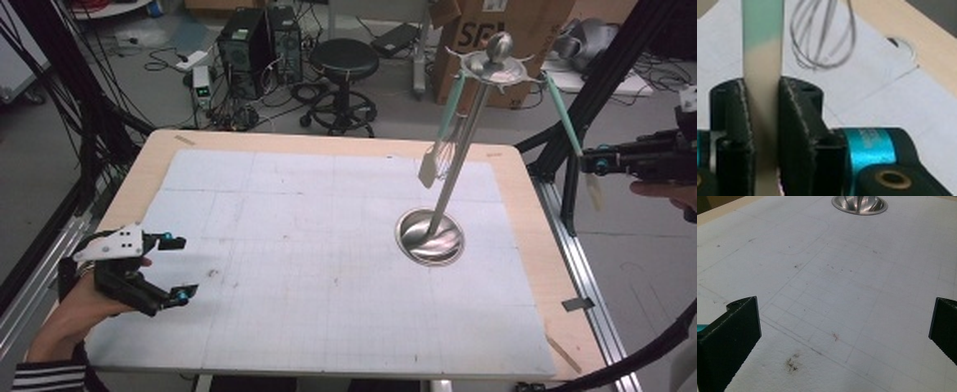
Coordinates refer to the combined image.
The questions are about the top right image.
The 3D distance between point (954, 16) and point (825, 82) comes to 118 cm.
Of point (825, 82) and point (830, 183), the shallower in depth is point (830, 183).
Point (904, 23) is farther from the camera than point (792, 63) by 9 cm.
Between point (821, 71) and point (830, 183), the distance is 45 cm.
